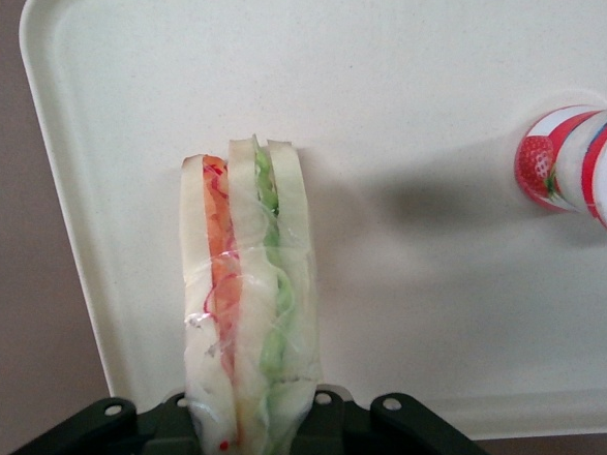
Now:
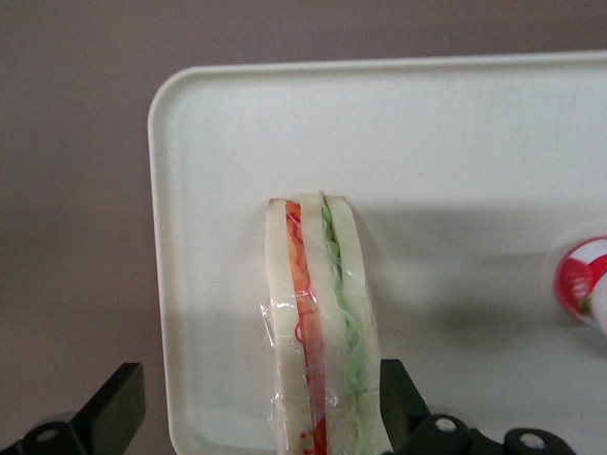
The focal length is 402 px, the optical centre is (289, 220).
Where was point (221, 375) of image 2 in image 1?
[166, 340]
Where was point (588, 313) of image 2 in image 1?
[555, 189]
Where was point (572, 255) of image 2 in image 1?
[530, 134]
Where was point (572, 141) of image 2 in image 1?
[514, 0]
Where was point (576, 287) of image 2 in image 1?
[538, 165]
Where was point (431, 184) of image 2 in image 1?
[365, 76]
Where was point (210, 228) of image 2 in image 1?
[122, 169]
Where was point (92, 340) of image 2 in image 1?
[11, 327]
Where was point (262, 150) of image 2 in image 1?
[165, 66]
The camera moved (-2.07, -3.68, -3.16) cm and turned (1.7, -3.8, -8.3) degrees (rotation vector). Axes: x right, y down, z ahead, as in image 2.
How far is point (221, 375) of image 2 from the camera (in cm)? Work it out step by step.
Same point in image 1: (166, 340)
Lens distortion: small
With the camera's turn undone = (166, 340) rotated by (-1.7, 3.8, 8.3) degrees = (177, 334)
Disparity in x = 177 - 221 = -44 px
Pixels from centre = 177 - 289 = -112 px
Depth = (focal length · move right - pixels from centre · move ahead) / disparity = (402 · (-2.07) - (-112) · (-3.16)) / (-44) = (-832.14 - 353.92) / (-44) = -1186.06 / (-44) = 27.0 cm
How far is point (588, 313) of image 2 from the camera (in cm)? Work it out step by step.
Same point in image 1: (555, 189)
Lens distortion: small
With the camera's turn undone = (555, 189) rotated by (-1.7, 3.8, 8.3) degrees = (596, 242)
Disparity in y = 242 - 313 = -71 px
Pixels from centre = 242 - 220 = 22 px
Depth = (focal length · move down - pixels from centre · move ahead) / disparity = (402 · (-3.68) - 22 · (-3.16)) / (-71) = (-1479.36 - (-69.52)) / (-71) = -1409.84 / (-71) = 19.9 cm
